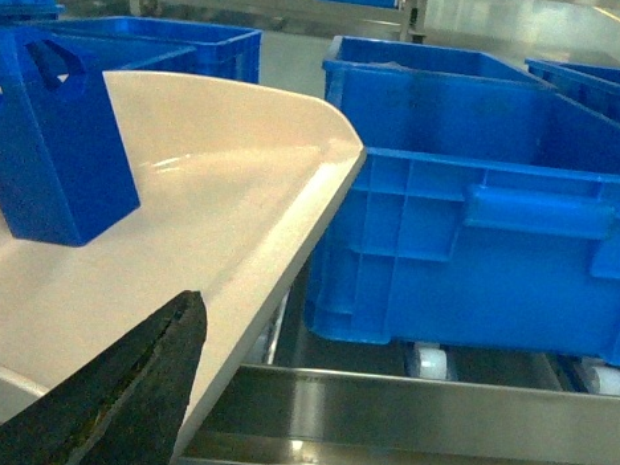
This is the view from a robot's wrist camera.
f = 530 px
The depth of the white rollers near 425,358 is 16.9 in.
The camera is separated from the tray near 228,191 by 11.9 in.
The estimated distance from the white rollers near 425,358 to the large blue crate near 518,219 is 5.5 in.
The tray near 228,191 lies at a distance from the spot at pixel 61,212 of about 3.3 in.
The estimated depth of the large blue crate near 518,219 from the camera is 14.2 in.
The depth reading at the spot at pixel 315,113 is 12.9 in.
